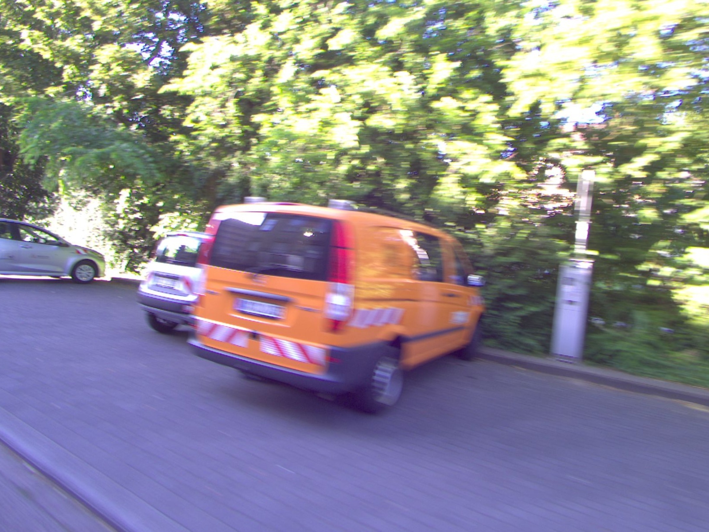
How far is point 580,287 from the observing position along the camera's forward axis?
23.5 ft

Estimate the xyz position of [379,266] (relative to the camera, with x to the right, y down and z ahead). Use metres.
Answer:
(0.23, 0.00, 4.00)

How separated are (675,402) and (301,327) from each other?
17.3ft

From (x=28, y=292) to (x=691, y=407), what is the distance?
12.5 metres

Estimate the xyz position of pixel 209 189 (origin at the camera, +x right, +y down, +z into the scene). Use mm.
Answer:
(-4051, -2060, 12576)

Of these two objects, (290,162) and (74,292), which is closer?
(290,162)

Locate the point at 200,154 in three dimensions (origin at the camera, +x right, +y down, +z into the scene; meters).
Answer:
(-3.68, -2.58, 10.76)

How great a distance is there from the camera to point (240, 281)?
13.3ft

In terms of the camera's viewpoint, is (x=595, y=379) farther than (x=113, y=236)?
No

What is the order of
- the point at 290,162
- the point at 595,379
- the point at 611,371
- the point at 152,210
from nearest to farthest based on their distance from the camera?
1. the point at 595,379
2. the point at 611,371
3. the point at 290,162
4. the point at 152,210

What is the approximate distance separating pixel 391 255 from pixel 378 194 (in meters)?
5.05

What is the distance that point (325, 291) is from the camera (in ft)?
11.9

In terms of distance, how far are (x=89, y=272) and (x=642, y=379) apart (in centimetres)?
1300

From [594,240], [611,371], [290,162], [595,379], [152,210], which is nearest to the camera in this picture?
[595,379]

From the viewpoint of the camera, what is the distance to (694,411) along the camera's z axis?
17.5 ft

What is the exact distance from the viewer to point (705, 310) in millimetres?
7347

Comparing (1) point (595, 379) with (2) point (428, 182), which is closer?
(1) point (595, 379)

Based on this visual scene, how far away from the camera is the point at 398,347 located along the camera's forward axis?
4671 mm

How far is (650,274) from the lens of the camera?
8.38 meters

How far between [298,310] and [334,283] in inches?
15.5

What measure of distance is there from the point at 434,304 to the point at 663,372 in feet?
14.0

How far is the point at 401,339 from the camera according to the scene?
458 centimetres

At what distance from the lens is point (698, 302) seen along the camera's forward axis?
7.10m
